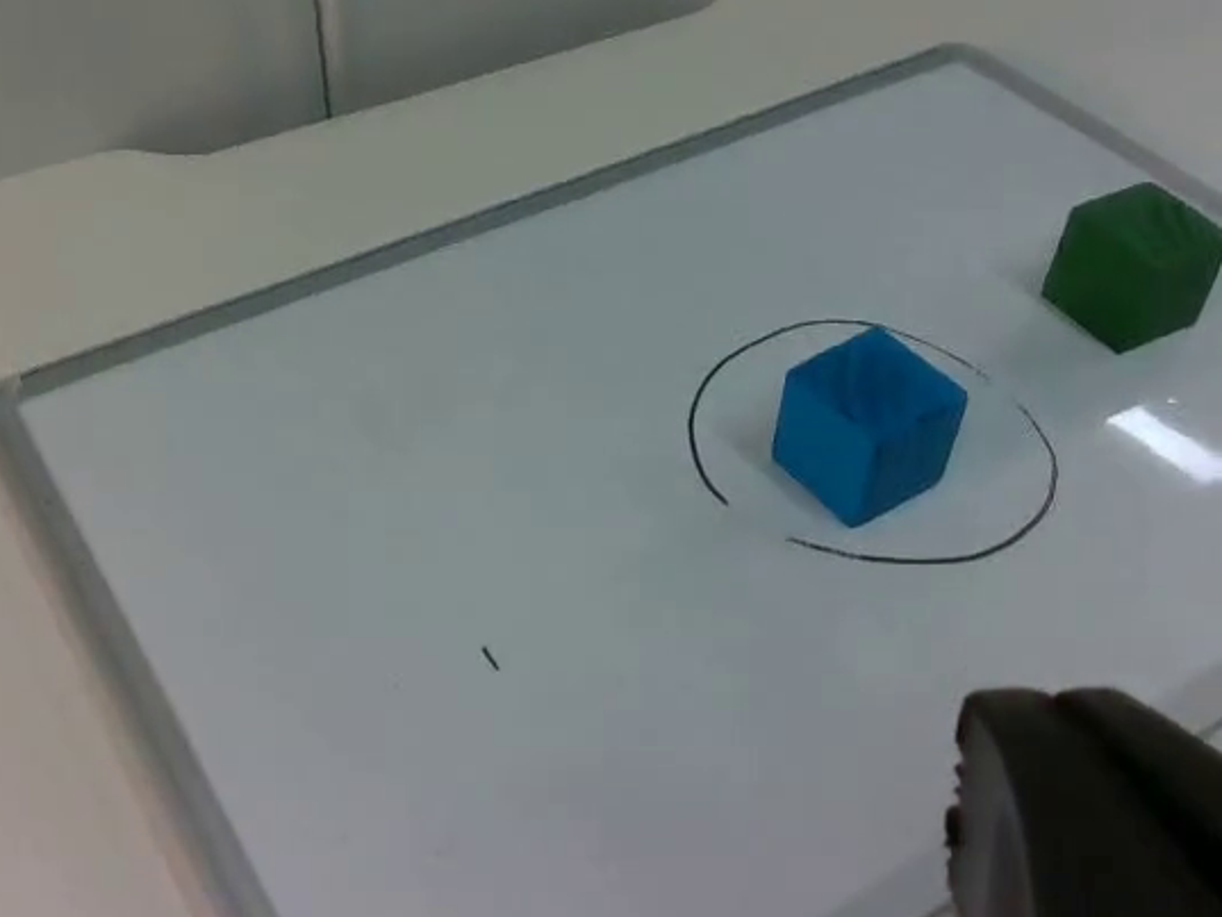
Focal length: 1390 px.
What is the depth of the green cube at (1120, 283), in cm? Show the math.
Real size ~ 6.8 cm
Edges: (1089, 331), (1177, 199)
Size in the image = sqrt((1177 - 1089)**2 + (331 - 199)**2) = 159 px
Distance from the camera = focal length * real size / size in the image = 1390 * 6.8 / 159 = 59.4 cm
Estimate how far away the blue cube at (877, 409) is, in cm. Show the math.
Real size ~ 6.7 cm
Edges: (808, 487), (923, 358)
Size in the image = sqrt((923 - 808)**2 + (487 - 358)**2) = 173 px
Distance from the camera = focal length * real size / size in the image = 1390 * 6.7 / 173 = 53.8 cm
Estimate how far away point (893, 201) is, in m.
0.715
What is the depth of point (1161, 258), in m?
0.597
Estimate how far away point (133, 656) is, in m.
0.506
